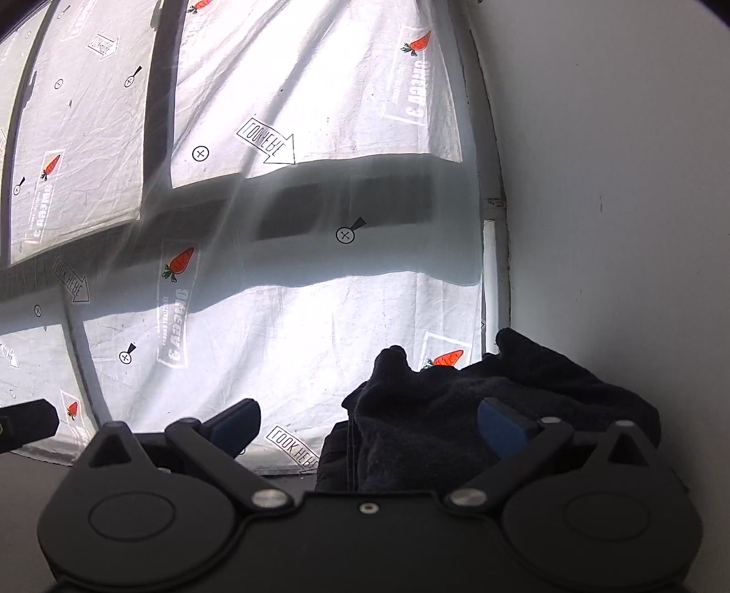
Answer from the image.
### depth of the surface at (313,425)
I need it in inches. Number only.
24.4

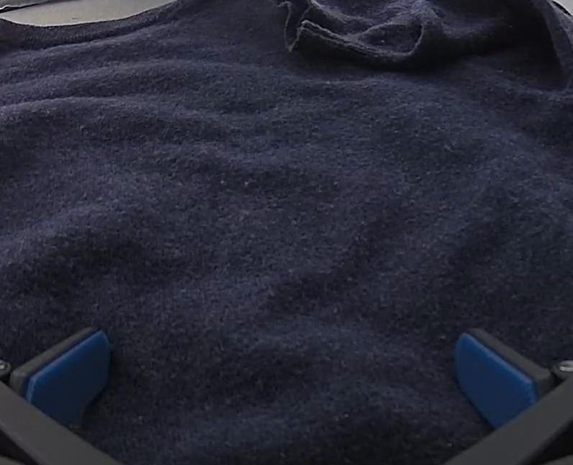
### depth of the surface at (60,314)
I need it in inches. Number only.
6.2

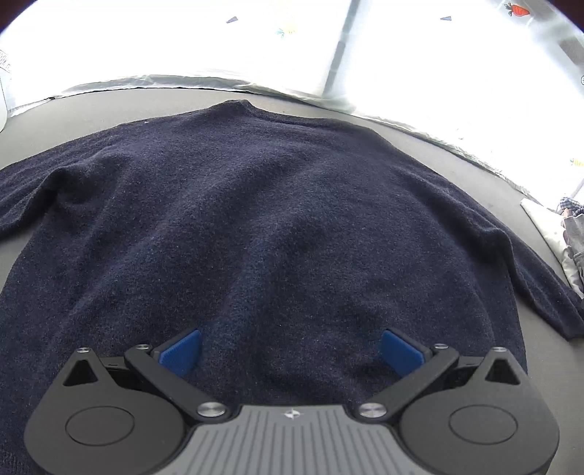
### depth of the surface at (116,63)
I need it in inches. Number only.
15.7

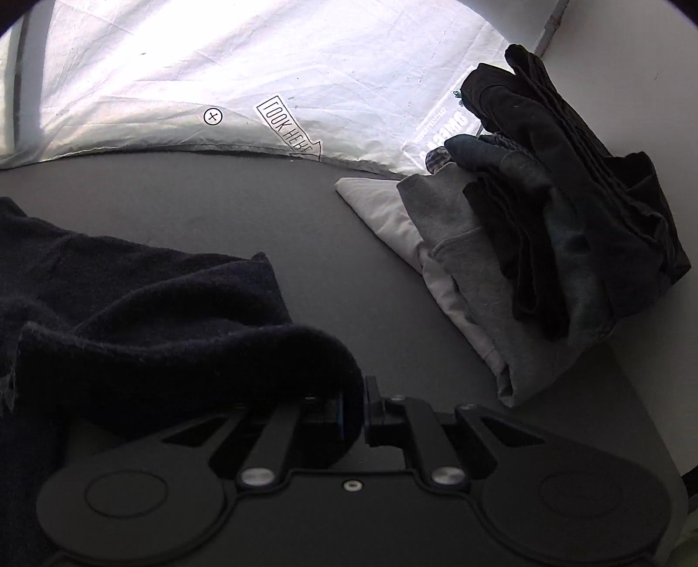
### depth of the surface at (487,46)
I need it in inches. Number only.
15.9

